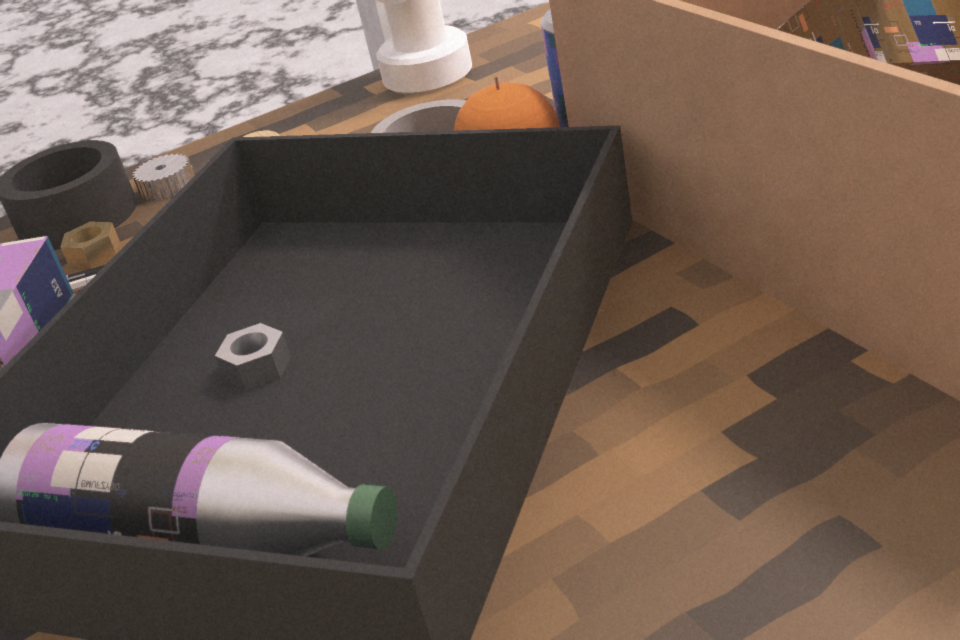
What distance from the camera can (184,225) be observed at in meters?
0.809

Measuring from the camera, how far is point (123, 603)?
544 millimetres

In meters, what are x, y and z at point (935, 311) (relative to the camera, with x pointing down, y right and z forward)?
(-0.004, 0.232, 0.585)

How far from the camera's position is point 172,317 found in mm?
799

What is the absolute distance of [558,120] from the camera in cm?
89.2

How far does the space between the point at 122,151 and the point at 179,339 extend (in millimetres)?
2428

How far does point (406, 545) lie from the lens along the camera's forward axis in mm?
583

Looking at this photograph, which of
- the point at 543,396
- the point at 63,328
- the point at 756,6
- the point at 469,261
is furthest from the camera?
the point at 756,6

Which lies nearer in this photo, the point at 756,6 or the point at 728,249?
the point at 728,249

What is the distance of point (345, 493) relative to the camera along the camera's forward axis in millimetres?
554

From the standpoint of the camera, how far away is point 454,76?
1.062m

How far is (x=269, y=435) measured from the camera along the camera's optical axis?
679 millimetres

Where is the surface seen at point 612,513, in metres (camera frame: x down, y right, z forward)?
(0.097, 0.067, 0.579)

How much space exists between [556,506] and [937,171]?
0.247 meters

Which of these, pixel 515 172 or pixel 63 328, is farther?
pixel 515 172

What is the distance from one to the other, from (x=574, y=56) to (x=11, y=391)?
0.417 meters

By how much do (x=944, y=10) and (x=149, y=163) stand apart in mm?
647
